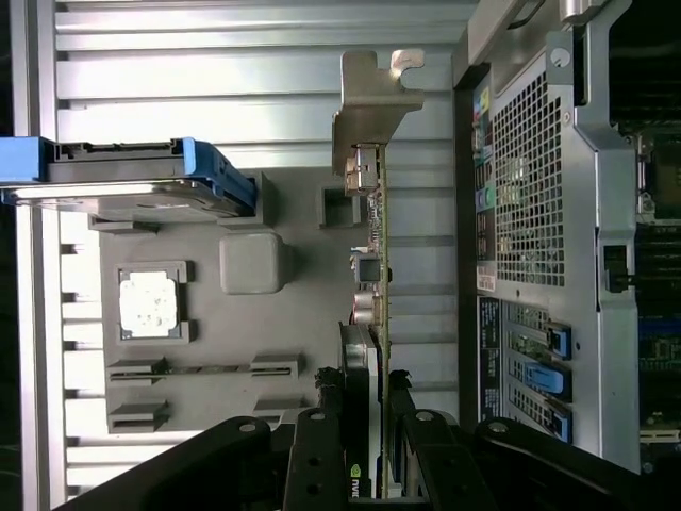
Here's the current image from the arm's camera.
[request] For the surface at (626,59) and the gpu at (375,267), how much farther from the camera is the first in millimetres? Tell me briefly.
[reply] 171 mm more distance.
[request] Say how far the gpu at (375,267) is from the surface at (80,458). Report lengths in millimetres. Tell me briefly.
[reply] Roughly 343 mm.
[request] Which one is more in the foreground, the surface at (541,256) or the surface at (343,235)? Answer in a sentence.
[reply] The surface at (541,256) is nearer the lens.
[request] Depth-wise, the surface at (513,104) or the surface at (604,359): which comes first? Answer in a sentence.
[reply] The surface at (604,359) is closer.
